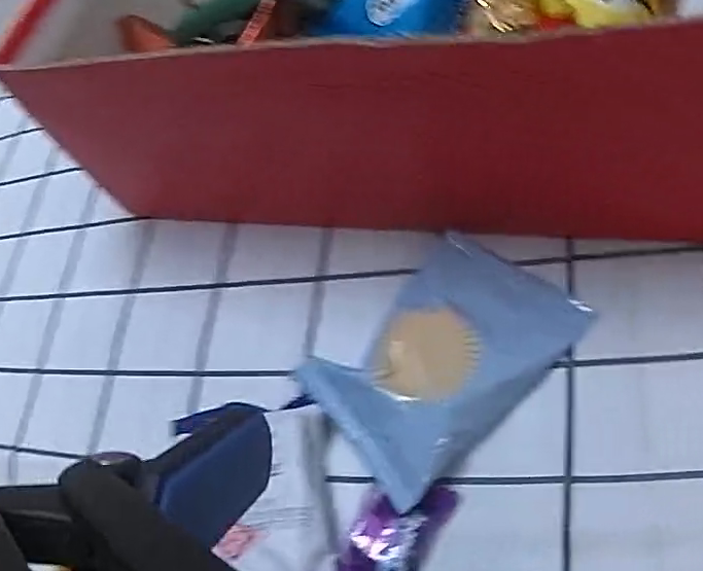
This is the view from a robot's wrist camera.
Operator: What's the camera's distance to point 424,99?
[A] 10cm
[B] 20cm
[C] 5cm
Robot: B
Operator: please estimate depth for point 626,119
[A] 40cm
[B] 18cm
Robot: B
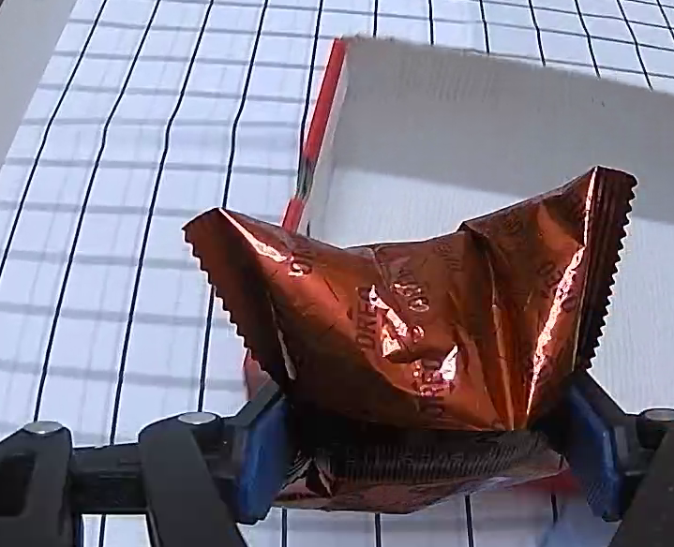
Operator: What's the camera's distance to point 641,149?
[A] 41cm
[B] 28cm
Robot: A
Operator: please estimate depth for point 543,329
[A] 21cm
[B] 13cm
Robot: B
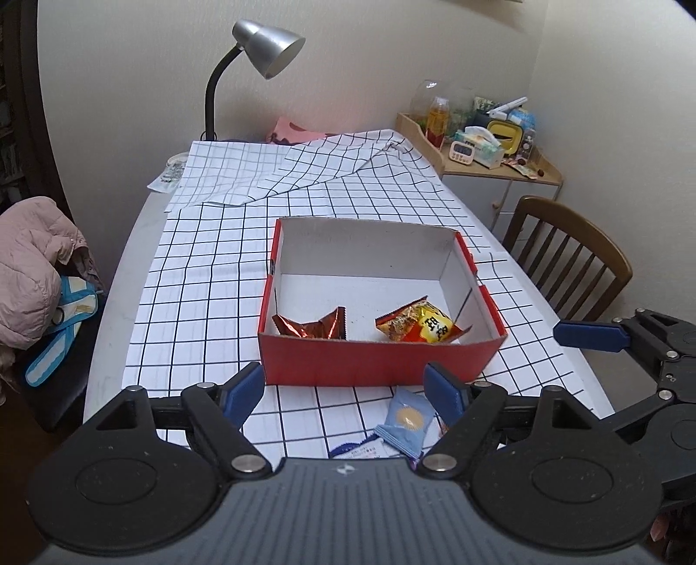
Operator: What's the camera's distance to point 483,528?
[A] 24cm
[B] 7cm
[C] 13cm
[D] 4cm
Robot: D
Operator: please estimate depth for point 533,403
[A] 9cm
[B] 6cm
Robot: A
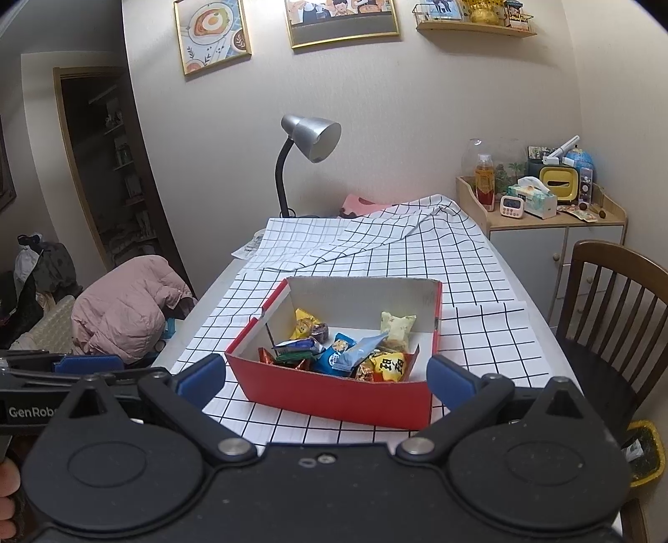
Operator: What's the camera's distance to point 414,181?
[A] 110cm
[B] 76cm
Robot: A
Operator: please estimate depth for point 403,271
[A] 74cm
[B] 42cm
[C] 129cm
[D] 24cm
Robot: A
